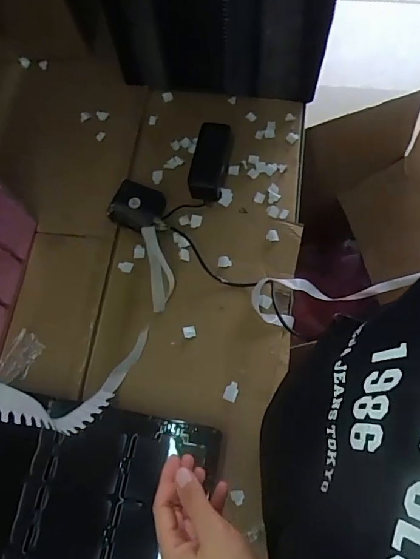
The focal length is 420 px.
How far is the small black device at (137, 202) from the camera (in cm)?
72.0
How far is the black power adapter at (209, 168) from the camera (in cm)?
74.6
